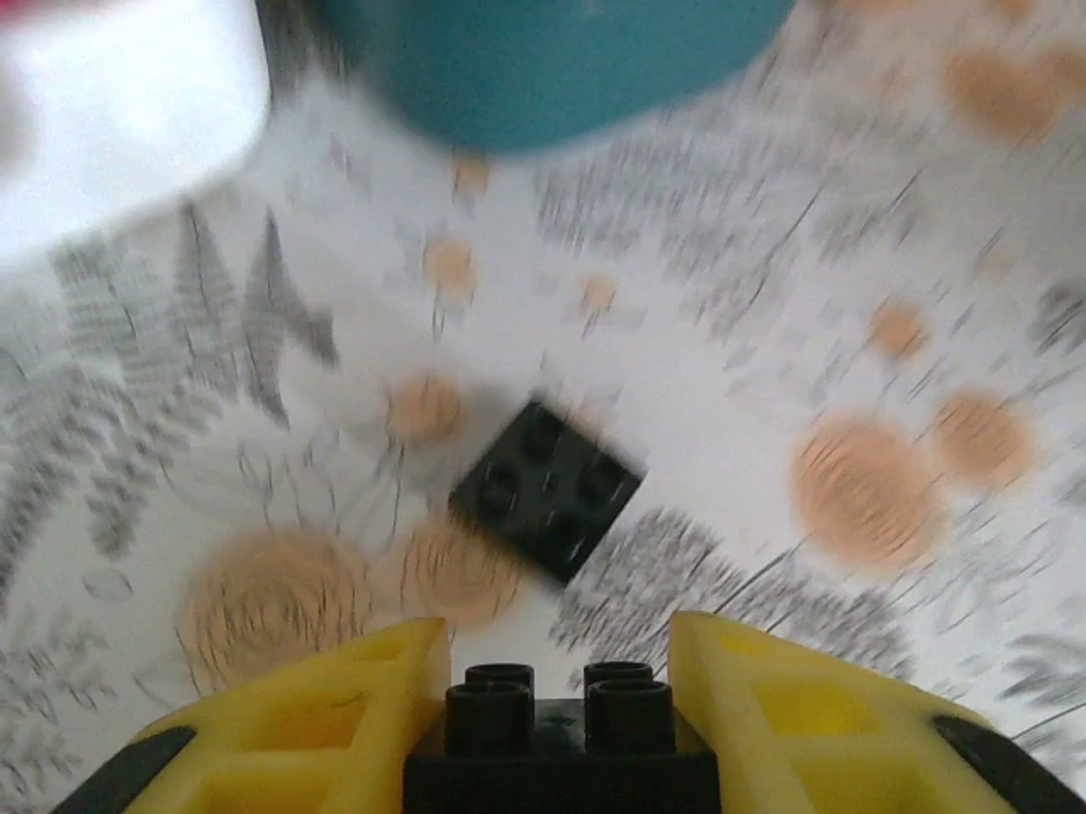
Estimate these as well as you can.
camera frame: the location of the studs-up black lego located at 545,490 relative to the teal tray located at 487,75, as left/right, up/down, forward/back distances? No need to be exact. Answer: Right: 0.01m; down: 0.10m; back: 0.01m.
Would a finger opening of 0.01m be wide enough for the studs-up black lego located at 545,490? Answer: No.
